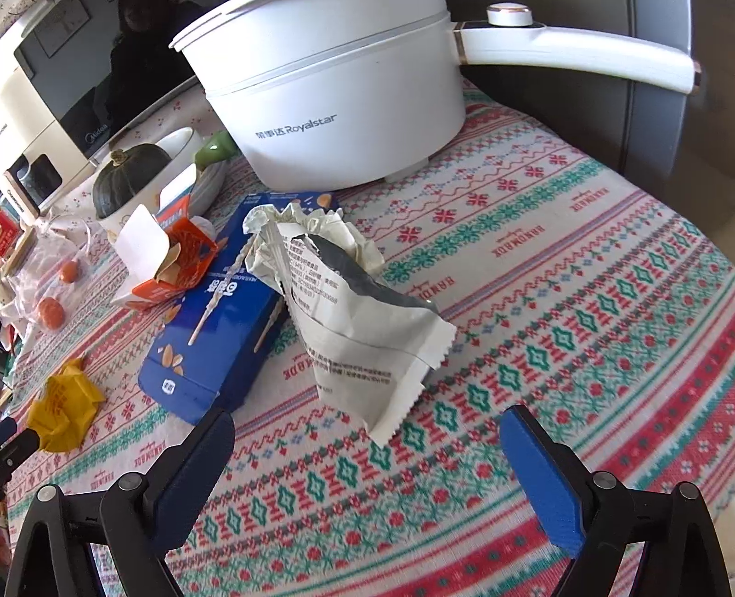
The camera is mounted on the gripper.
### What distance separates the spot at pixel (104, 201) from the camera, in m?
0.259 m

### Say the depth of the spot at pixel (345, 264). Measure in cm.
14.1 cm

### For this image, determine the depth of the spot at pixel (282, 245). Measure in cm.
15.4 cm

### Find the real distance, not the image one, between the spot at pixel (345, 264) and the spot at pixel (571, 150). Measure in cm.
23.0 cm

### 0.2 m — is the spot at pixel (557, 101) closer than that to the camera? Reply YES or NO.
NO

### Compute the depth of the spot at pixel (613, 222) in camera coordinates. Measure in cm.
17.9 cm

